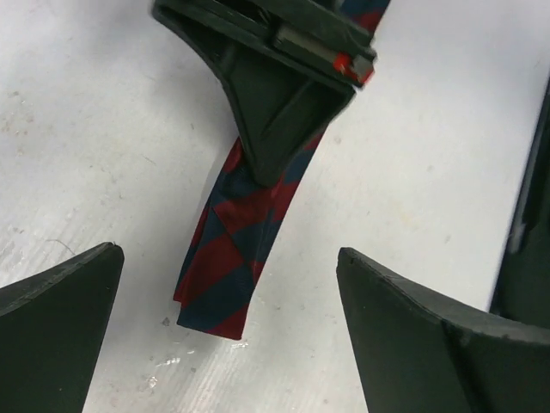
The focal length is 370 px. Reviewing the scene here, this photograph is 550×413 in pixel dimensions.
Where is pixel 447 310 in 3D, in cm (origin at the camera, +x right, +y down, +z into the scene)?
(3.8, 2.3, 8.6)

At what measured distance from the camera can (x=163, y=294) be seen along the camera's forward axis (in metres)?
0.209

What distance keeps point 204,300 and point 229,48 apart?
0.420ft

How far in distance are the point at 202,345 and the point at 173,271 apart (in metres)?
0.046

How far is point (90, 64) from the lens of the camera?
0.709 ft

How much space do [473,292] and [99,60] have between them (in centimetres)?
32.0

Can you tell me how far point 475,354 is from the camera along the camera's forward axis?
64mm

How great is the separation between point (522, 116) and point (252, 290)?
323mm

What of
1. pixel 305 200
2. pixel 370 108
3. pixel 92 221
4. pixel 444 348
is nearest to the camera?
pixel 444 348

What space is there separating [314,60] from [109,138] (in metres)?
0.126

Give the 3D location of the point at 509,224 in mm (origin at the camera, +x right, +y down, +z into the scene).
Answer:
(201, 15, 339)

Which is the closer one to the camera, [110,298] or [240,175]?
[110,298]

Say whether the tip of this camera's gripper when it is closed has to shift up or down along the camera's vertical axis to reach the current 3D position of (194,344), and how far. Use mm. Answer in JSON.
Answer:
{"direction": "down", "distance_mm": 61}

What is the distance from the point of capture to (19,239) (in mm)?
183

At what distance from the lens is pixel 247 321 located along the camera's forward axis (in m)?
0.227

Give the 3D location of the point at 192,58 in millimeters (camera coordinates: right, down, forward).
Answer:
(-56, -99, 244)

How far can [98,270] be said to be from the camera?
122 millimetres

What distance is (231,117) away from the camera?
0.248 metres

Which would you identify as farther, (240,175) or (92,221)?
(240,175)

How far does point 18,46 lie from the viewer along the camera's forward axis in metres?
0.201

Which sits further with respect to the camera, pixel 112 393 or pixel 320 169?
pixel 320 169

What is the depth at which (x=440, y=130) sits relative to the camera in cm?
32.6

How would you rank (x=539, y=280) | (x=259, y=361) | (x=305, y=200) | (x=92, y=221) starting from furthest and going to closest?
(x=539, y=280) → (x=305, y=200) → (x=259, y=361) → (x=92, y=221)

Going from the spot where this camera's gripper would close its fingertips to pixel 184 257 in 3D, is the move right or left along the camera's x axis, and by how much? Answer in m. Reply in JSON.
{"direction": "left", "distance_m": 0.035}

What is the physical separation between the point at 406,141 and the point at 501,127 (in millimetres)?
116

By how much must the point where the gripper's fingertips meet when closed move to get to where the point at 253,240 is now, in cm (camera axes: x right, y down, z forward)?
(0.6, 0.1, 6.9)

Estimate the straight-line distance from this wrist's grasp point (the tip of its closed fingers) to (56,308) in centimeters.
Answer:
6.8
